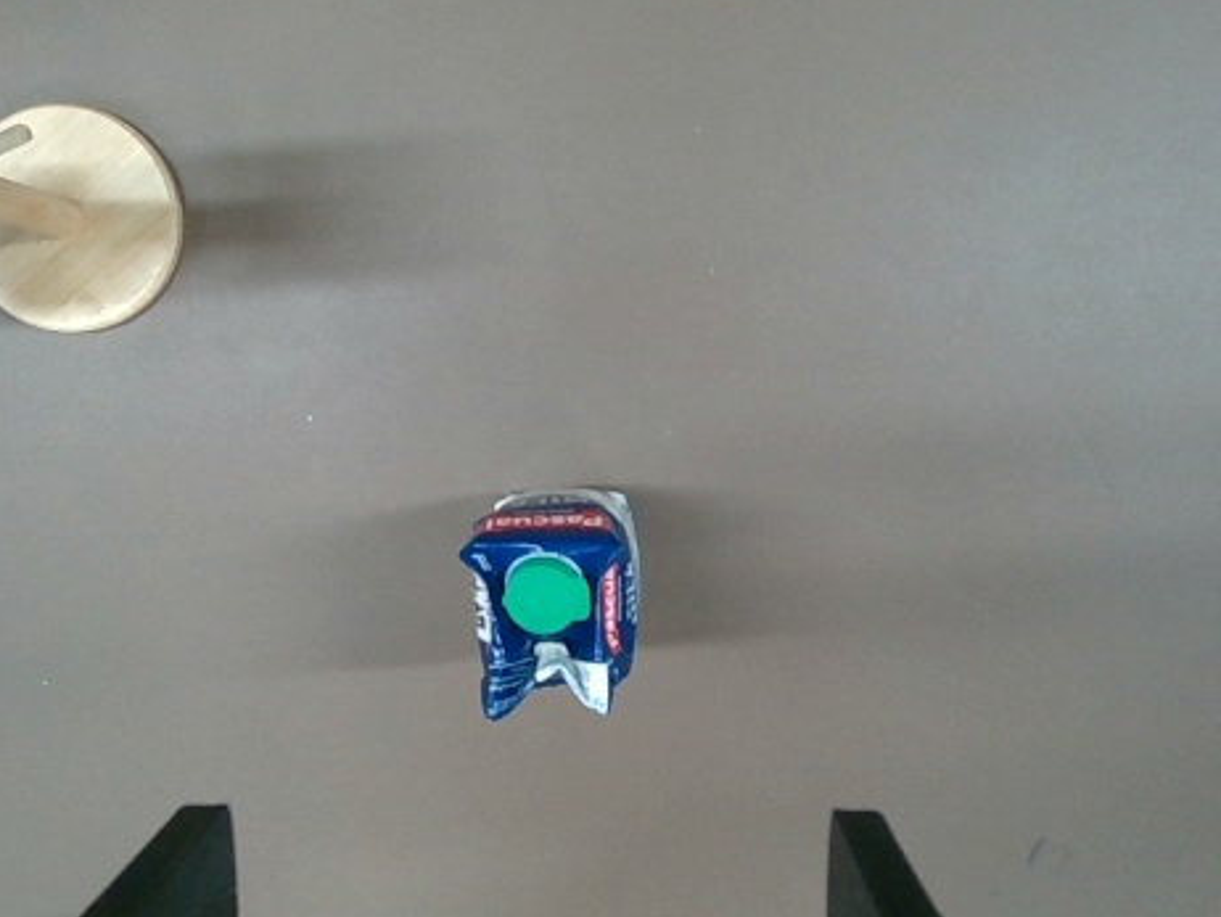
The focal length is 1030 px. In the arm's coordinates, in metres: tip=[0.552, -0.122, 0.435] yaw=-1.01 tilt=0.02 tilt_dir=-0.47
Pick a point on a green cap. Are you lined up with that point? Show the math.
Green cap: at (548, 593)
Going straight down, the gripper lands at: (562, 591)
Error right in the image ≈ -0.006 m
Error up in the image ≈ -0.001 m
Image right, in the arm's axes = (cos(yaw), sin(yaw)) = (cos(-1.01), sin(-1.01)) = (0.532, -0.847)
Image up, in the arm's axes = (-sin(yaw), cos(yaw)) = (0.847, 0.532)
Move = error right * image right + error up * image up = -0.006 * (0.532, -0.847) + (-0.001) * (0.847, 0.532) = (-0.004, 0.005) m
New position = tip + move = (0.552, -0.122) + (-0.004, 0.005) = (0.548, -0.117) m
Distance to move = sqrt((-0.004)^2 + 0.005^2) = 0.006 m
Lined up (within 0.02 m)? 0.006 < 0.02, so yes
